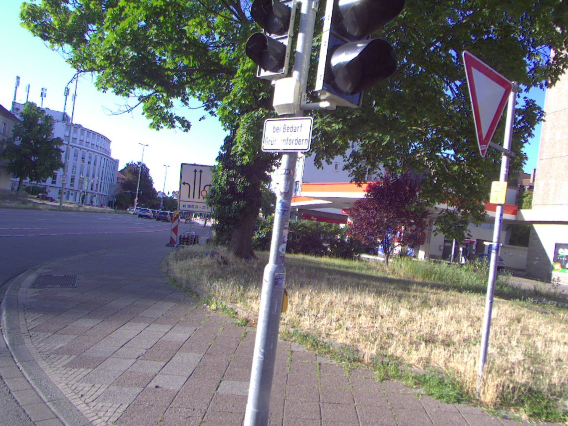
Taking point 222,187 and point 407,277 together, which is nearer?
point 222,187

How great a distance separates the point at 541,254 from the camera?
24.3 meters

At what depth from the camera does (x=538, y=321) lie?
7583 millimetres

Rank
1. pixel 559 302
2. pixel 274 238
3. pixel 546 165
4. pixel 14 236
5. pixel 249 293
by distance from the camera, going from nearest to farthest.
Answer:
pixel 249 293, pixel 559 302, pixel 14 236, pixel 274 238, pixel 546 165

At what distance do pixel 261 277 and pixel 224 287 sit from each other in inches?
65.9

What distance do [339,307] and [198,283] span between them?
2774 millimetres

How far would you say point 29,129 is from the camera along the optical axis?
69.3 metres

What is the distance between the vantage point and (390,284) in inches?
431

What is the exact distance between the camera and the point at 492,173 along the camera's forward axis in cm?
837

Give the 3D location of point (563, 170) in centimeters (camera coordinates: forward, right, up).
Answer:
(2368, 1637, 242)

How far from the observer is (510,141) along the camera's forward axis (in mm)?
3787

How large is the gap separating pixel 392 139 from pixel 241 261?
21.0 ft

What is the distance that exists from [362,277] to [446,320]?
5.15 meters

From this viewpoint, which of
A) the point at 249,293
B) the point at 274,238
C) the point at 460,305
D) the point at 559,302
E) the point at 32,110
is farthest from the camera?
the point at 32,110

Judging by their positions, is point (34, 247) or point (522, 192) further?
point (522, 192)

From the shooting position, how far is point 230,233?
12.1m

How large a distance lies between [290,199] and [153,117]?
33.8 m

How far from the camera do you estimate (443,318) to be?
6.77m

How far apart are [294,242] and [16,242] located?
9958 millimetres

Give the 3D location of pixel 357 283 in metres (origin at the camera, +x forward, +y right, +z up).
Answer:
(10.09, 1.83, -1.67)

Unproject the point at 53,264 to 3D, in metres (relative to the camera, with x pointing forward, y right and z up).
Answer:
(9.33, -5.05, -1.10)

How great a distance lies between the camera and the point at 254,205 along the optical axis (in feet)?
38.5

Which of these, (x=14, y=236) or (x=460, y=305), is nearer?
(x=460, y=305)
